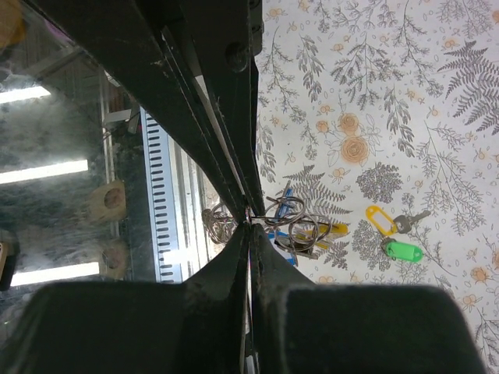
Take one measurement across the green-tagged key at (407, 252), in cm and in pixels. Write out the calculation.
Actual size: about 5.3 cm
Edge pixels: (384, 248), (422, 255)
Apparent size = sqrt((422 - 384)^2 + (255 - 248)^2) = 39 px
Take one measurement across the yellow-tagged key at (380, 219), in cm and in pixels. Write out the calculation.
Actual size: about 4.9 cm
Edge pixels: (368, 207), (393, 233)
Apparent size = sqrt((393 - 368)^2 + (233 - 207)^2) = 36 px
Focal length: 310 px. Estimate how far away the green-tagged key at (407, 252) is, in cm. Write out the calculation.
Distance = focal length * actual size / apparent size = 310 * 5.3 / 39 = 42.1 cm
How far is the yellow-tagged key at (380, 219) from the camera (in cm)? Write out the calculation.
Distance = focal length * actual size / apparent size = 310 * 4.9 / 36 = 42.2 cm
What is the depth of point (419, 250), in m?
0.420
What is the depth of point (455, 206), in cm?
42.2
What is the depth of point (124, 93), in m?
0.489
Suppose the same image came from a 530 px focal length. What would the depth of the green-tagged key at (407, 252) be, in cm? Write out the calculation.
Distance = focal length * actual size / apparent size = 530 * 5.3 / 39 = 72.0 cm
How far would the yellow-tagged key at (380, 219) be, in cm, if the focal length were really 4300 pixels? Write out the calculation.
Distance = focal length * actual size / apparent size = 4300 * 4.9 / 36 = 585.3 cm
